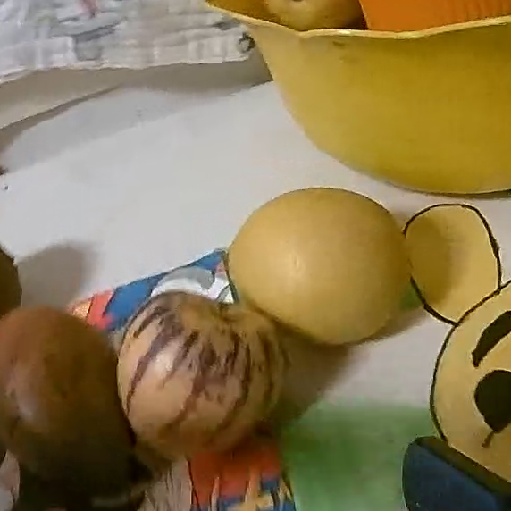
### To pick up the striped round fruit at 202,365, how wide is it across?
Something like 1.9 inches.

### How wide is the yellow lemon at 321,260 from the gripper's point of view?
It measures about 2.3 inches.

